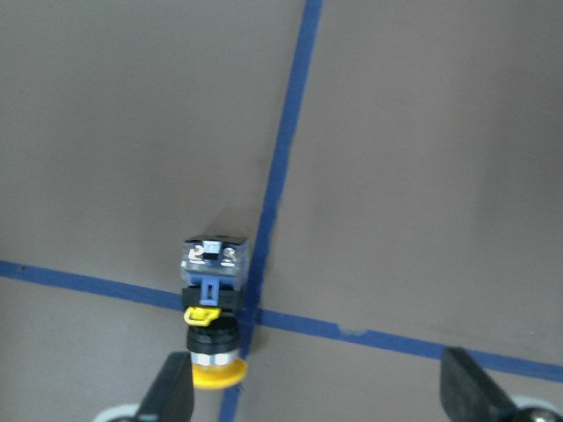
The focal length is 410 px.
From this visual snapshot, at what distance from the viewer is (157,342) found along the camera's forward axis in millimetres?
242

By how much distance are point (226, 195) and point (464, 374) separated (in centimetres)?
15.4

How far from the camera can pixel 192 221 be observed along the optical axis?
0.779 ft

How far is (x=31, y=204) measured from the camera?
238 mm

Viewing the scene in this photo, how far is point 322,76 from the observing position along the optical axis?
0.756 feet

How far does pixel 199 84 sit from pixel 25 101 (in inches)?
3.98

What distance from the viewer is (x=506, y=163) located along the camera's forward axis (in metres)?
0.232

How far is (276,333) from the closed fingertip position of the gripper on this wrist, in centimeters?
8.3

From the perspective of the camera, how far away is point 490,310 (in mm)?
238

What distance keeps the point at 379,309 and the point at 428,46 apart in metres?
0.153

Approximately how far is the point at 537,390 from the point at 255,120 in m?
0.230

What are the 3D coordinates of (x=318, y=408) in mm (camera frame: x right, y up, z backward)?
(21, -117, -243)

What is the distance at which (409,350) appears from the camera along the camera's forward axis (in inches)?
9.45

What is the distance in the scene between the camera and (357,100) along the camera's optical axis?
9.09 inches

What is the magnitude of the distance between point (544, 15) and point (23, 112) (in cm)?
30.1

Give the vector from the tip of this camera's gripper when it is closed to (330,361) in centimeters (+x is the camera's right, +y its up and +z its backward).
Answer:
(1.6, -3.0, -8.1)

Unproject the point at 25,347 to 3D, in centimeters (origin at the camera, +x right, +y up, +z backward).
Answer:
(-15.4, -8.1, -24.4)

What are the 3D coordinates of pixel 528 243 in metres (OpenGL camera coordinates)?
(0.141, -0.018, -0.234)

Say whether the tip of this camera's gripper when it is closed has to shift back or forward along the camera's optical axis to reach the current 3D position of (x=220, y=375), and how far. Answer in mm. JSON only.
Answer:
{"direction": "forward", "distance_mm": 51}

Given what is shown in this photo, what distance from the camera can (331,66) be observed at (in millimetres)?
230

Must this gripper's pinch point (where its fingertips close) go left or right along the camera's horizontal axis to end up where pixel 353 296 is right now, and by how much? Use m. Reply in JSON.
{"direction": "right", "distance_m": 0.029}

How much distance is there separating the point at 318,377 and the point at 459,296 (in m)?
0.095
